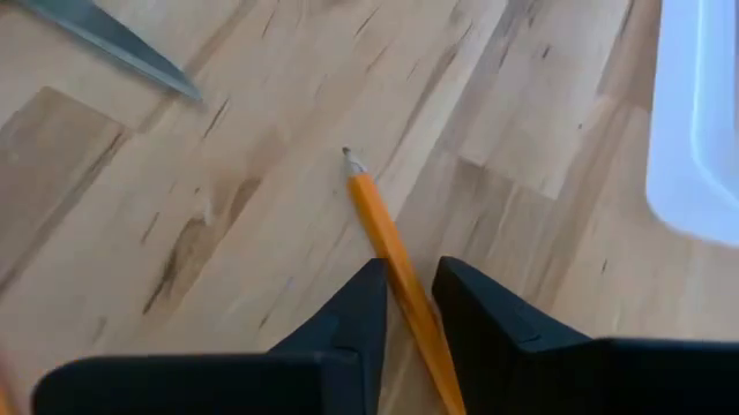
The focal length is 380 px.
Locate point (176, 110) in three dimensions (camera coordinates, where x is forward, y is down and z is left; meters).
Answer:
(0.099, -0.026, 0.053)

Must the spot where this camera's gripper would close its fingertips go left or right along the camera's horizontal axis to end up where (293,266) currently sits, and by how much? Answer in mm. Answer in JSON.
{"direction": "left", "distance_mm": 30}

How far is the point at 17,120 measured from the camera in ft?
0.318

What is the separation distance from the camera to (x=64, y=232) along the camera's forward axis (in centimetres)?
8.9

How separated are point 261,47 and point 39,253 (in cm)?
7.6

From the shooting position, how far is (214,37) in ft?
0.359

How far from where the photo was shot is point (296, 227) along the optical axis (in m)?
0.092

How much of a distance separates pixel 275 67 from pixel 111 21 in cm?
5.3

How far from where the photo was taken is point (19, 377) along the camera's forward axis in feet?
0.266

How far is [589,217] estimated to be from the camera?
100 mm

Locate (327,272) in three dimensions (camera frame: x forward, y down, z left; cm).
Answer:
(9.0, 1.5, 1.2)

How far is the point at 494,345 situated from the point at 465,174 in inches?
1.81

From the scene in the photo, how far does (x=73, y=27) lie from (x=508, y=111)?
128mm

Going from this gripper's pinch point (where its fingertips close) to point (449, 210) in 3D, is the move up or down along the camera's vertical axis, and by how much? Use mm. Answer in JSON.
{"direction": "up", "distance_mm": 18}

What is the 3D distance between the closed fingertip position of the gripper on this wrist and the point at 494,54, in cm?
7.0

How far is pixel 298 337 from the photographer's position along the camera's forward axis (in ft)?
0.206

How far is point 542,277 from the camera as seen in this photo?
95mm

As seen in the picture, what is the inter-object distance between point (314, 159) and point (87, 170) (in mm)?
57

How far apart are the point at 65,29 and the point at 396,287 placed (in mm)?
123

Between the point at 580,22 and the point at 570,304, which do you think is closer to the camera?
the point at 570,304

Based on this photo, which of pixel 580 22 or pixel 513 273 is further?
pixel 580 22

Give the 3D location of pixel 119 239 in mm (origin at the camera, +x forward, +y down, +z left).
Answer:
(90, 7, 62)

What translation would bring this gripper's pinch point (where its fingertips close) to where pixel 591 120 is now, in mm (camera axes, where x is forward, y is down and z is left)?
(0, -45, -53)

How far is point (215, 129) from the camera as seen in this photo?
98 millimetres
